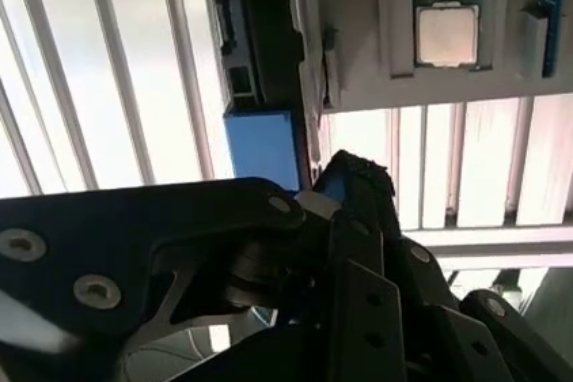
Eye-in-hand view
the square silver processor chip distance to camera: 11 in
